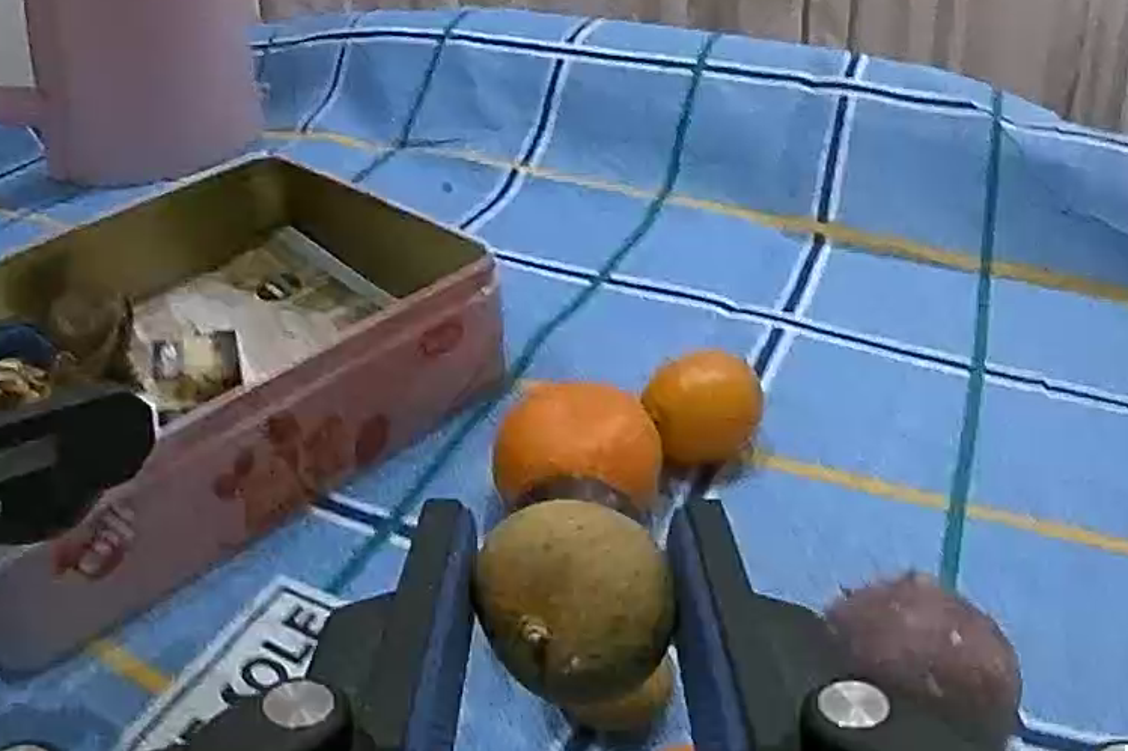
<question>If I exchange the positions of the brown-green round fruit at column 573, row 580 and the purple fruit at column 916, row 641, which way does the brown-green round fruit at column 573, row 580 travel in this photo, left or right?
[1] left [2] right</question>
<answer>[2] right</answer>
<question>Should a gripper that must stay clear of the purple fruit at column 916, row 641 avoid moving left from the brown-green round fruit at column 573, row 580, as seen by the camera?
[1] yes [2] no</question>
<answer>[2] no</answer>
